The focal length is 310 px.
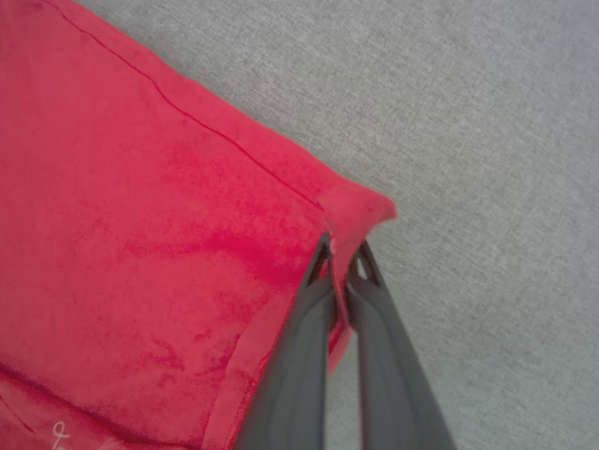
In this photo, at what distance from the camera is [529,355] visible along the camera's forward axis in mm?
149

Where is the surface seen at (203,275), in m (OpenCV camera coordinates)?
(-0.045, 0.024, 0.152)

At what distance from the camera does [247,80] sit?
0.154 m

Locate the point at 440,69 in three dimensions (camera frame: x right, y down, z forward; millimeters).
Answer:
(75, -84, 155)

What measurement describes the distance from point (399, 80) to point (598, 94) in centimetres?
12.5

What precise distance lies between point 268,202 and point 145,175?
59mm

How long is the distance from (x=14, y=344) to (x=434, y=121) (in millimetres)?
232

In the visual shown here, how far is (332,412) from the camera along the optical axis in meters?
0.150

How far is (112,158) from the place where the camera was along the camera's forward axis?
0.155m

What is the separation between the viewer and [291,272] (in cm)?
15.0

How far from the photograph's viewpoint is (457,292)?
14.9 centimetres

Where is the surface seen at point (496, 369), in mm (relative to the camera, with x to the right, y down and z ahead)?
(103, 76, 149)

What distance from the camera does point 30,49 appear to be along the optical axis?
158mm

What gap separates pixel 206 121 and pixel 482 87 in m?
0.146

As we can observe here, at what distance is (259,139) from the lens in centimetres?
15.1

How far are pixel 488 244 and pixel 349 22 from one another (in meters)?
0.138

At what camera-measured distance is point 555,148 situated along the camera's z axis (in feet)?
0.500

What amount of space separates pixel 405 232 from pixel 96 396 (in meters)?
0.167
